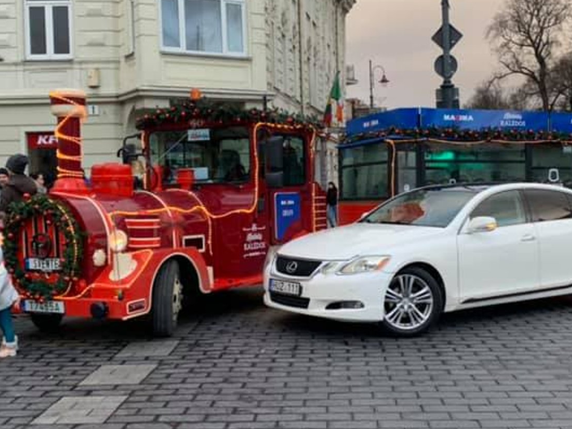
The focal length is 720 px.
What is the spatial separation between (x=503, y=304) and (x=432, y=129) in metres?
3.93

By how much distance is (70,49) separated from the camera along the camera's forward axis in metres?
19.7

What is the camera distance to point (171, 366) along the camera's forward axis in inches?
256

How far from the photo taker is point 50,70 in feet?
64.1

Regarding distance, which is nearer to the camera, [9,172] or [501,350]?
[501,350]

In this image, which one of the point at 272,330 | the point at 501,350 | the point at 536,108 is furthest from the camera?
the point at 536,108

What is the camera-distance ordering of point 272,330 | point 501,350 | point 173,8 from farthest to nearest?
1. point 173,8
2. point 272,330
3. point 501,350

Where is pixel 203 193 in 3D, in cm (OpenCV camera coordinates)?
(-99, -25, 877)

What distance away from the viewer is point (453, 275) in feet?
24.7

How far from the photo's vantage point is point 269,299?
7882 mm

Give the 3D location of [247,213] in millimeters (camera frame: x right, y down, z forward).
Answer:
(-462, -19, 8885)

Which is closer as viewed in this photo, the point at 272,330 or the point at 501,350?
the point at 501,350

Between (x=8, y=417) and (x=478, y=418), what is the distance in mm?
3258

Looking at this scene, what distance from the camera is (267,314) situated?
8.93 meters

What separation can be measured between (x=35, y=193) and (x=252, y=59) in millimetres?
12374

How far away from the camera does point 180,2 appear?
1904 centimetres

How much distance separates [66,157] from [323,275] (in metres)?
3.12

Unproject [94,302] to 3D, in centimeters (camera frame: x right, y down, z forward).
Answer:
(-182, 83, 702)

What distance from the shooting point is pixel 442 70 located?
623 inches

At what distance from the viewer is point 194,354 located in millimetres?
6934

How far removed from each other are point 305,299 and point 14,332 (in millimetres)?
3092

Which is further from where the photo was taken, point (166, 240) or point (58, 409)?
point (166, 240)

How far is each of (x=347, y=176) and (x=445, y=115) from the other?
2106 mm
